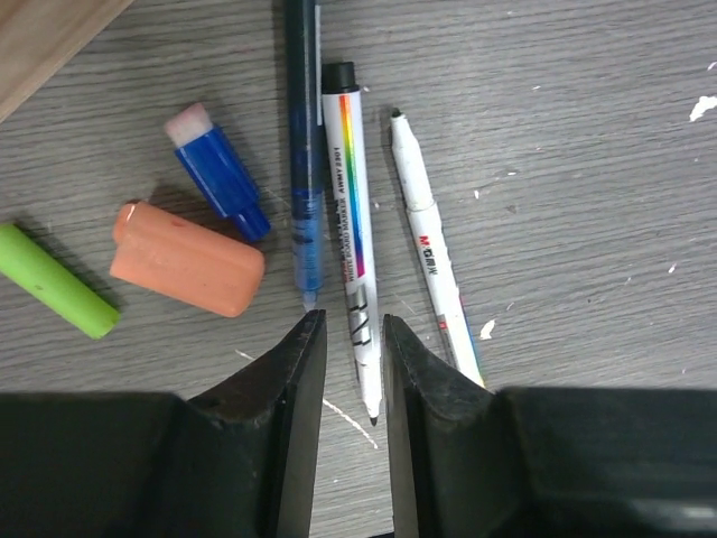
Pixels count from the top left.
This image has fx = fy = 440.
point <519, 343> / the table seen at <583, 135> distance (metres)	0.084
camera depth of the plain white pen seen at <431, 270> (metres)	0.149
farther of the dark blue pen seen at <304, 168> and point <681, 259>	point <681, 259>
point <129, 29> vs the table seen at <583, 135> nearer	point <129, 29>
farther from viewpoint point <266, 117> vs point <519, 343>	point <519, 343>
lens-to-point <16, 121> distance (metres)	0.118
